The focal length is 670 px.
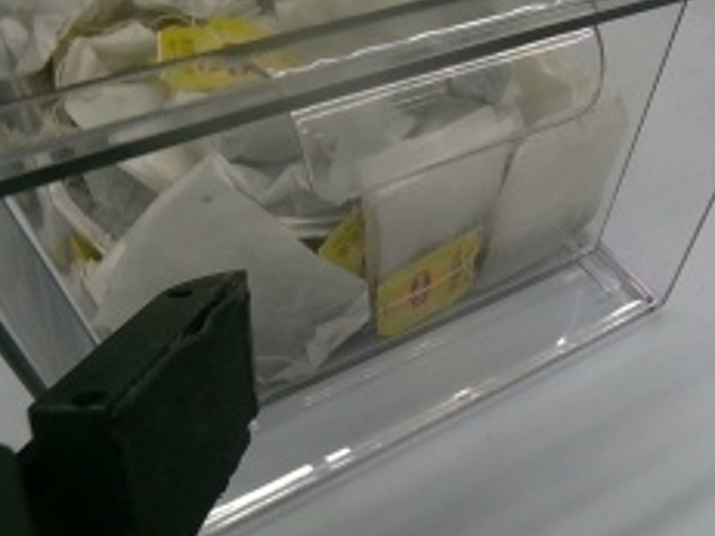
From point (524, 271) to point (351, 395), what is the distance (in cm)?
6.4

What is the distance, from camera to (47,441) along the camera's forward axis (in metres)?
0.07

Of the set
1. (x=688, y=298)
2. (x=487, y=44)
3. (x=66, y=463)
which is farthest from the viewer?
(x=688, y=298)

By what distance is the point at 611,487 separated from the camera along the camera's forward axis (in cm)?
16.6

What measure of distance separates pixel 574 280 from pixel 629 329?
24mm

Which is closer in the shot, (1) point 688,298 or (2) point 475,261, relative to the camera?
(2) point 475,261

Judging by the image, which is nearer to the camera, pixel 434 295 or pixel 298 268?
pixel 298 268

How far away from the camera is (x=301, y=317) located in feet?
0.54

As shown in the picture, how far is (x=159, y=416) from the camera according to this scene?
74mm

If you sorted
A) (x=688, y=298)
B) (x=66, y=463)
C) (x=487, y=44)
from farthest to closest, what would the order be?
(x=688, y=298), (x=487, y=44), (x=66, y=463)

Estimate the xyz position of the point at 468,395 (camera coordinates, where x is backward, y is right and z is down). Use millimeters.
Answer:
(-186, 32, 36)

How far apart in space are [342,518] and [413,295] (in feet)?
0.19

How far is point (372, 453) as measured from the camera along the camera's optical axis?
0.578 ft

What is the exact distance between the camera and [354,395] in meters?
0.19

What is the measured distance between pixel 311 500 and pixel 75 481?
107 mm

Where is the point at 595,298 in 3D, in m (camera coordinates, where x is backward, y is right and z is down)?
(-0.206, 0.076, 0.010)

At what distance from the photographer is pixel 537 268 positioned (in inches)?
7.99

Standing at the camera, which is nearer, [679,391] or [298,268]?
[298,268]

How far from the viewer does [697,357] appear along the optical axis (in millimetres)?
190

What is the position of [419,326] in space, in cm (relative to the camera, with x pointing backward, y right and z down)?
(-19.2, 1.8, 1.7)

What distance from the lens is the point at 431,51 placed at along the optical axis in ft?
0.31

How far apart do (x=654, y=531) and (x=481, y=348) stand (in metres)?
0.07
